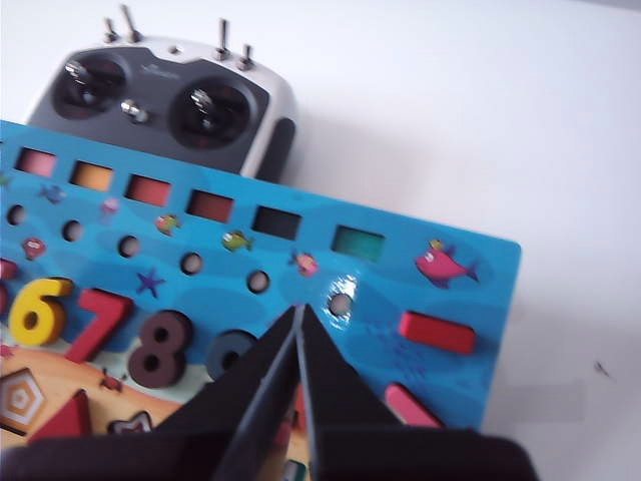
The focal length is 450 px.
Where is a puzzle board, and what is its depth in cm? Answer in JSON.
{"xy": [441, 312], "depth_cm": 22.3}
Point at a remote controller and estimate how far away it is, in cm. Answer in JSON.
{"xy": [161, 95], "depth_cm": 29.2}
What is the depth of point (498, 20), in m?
0.373
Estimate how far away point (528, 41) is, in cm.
36.2
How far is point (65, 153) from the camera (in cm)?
27.2
